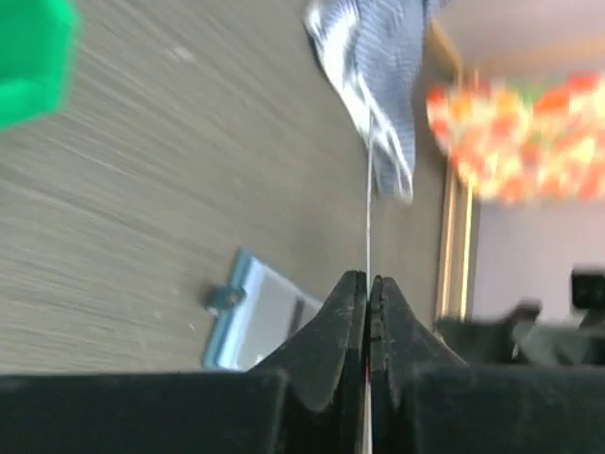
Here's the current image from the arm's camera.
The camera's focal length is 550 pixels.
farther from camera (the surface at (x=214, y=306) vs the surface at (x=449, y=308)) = surface at (x=449, y=308)
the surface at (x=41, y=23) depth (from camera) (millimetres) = 304
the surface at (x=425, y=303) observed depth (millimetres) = 738
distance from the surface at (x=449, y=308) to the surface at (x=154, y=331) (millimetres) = 517
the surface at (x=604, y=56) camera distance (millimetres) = 834
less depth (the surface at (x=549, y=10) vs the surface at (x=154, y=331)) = surface at (x=154, y=331)
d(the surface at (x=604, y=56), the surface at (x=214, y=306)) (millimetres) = 754
